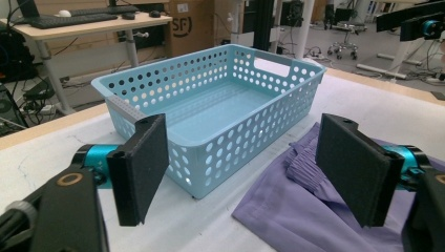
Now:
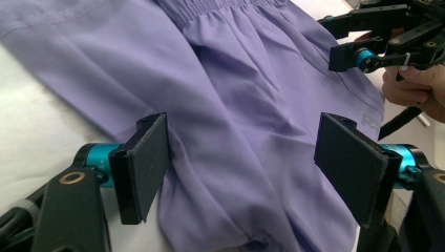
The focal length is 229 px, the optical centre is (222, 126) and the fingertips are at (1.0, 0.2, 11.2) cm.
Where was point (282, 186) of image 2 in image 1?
out of view
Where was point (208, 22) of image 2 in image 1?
[326, 185]
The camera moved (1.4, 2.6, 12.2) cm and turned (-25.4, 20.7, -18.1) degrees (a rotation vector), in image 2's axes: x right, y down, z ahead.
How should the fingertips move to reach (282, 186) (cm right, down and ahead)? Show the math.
In image 1: out of view, so can't triangulate
Estimated depth ≈ 9.9 cm
Right of the camera = (x - centre x) * depth / focal length = (282 - 222) * 9.9 / 229 = 2.6 cm
Down from the camera = (y - centre y) * depth / focal length = (186 - 126) * 9.9 / 229 = 2.6 cm
From the fingertips = (right, down, depth) - fingertips = (2.6, 2.6, 9.9) - (1.0, 0.2, 11.2) = (1.6, 2.4, -1.3) cm
Between the fingers? no
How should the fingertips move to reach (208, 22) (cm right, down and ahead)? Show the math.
In image 1: (326, 185)
Lens distortion: small
With the camera's turn undone = (326, 185) rotated by (25.4, -20.7, 18.1) degrees = (230, 96)
Parallax in y = 96 - 22 = 74 px
Pixels from centre = 96 - 126 = -30 px
Depth = (focal length * move down - pixels from centre * move ahead) / parallax = (229 * 2.6 - (-30) * 12.2) / 74 = (595.4 - (-366)) / 74 = 961.4 / 74 = 13.0 cm
Right of the camera = (x - centre x) * depth / focal length = (208 - 222) * 13.0 / 229 = -0.8 cm
Down from the camera = (y - centre y) * depth / focal length = (22 - 126) * 13.0 / 229 = -5.9 cm
From the fingertips = (right, down, depth) - fingertips = (-0.8, -5.9, 13.0) - (1.0, 0.2, 11.2) = (-1.8, -6.1, 1.8) cm
Between the fingers? no
